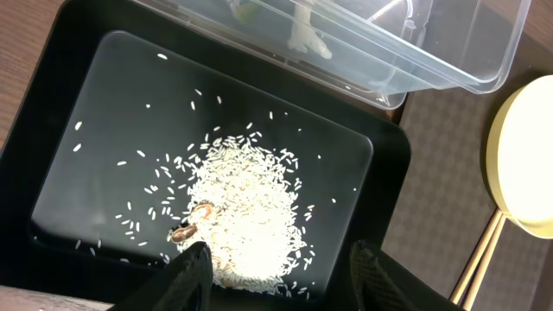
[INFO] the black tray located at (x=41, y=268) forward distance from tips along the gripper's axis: 0.061 meters.
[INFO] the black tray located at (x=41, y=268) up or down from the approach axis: Down.
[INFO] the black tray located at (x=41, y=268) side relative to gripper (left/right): Left.
